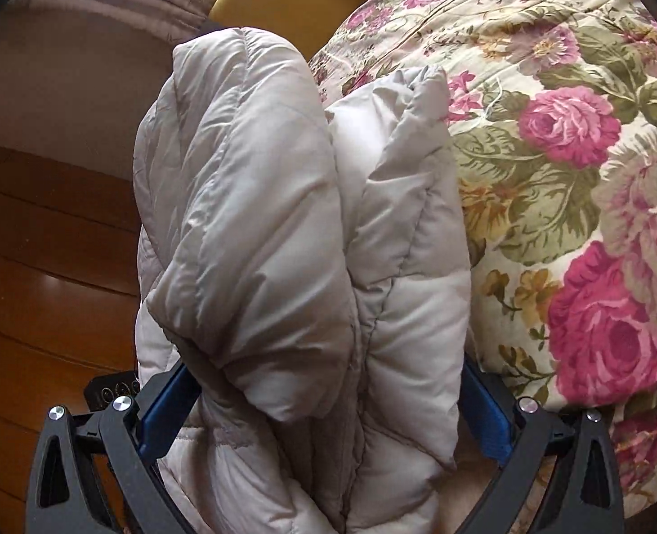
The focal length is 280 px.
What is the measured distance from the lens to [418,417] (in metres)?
0.068

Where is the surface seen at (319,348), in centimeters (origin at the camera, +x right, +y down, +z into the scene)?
(-0.2, 2.0, 6.7)

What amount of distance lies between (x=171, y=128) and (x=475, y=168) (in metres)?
0.146

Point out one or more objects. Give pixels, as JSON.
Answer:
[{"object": "floral bedspread", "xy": [571, 170]}]

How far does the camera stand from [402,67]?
0.190m

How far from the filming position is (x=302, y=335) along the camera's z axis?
0.065 m

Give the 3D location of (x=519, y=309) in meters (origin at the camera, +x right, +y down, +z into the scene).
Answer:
(0.069, 0.015, 0.082)

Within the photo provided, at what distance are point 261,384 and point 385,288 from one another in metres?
0.044

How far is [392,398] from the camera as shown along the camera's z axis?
73 mm

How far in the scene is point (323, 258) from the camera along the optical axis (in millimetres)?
68

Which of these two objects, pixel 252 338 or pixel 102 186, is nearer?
pixel 252 338

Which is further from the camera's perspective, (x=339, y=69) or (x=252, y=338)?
(x=339, y=69)

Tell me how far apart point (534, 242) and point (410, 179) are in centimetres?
5.7

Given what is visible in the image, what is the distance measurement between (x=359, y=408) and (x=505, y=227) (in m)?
0.090

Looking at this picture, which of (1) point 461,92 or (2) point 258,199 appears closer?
(2) point 258,199

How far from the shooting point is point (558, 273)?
73mm

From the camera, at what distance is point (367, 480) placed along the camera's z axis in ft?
0.246

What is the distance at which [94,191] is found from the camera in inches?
47.35
